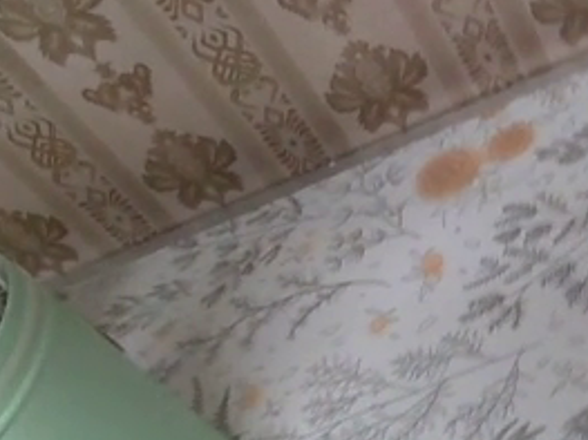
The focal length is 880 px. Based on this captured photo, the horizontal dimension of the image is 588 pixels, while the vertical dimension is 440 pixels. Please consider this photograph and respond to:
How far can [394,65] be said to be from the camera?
54.8 centimetres

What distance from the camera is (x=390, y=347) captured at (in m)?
0.440

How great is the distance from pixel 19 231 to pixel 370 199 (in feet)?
0.898

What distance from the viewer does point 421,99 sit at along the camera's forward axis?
1.849 feet

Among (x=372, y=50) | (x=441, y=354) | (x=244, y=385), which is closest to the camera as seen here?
(x=441, y=354)

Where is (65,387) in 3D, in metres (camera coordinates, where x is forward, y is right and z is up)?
(0.358, -0.087, -0.065)

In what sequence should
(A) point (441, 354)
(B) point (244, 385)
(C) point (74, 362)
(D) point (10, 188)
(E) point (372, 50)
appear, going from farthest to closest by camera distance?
(D) point (10, 188) > (E) point (372, 50) > (B) point (244, 385) > (A) point (441, 354) > (C) point (74, 362)

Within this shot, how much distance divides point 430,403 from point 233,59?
10.07 inches

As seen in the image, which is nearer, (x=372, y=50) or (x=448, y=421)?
(x=448, y=421)

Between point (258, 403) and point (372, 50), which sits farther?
point (372, 50)

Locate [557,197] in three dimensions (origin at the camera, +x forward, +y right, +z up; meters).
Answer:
(0.442, 0.137, 0.012)

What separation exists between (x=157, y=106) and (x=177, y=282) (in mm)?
113

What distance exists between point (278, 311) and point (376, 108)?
0.155 meters

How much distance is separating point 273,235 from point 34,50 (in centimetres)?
18.0

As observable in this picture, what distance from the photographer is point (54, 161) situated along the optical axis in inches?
24.13

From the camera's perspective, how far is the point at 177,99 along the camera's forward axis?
57.3 centimetres

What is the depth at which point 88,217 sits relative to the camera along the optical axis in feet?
2.126

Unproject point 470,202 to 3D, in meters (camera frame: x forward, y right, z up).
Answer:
(0.475, 0.097, 0.010)

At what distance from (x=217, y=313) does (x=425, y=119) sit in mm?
183

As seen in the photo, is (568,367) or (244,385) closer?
(568,367)

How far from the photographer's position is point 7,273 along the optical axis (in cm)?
35.9

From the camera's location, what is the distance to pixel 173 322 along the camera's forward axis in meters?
0.548

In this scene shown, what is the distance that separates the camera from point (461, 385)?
400mm
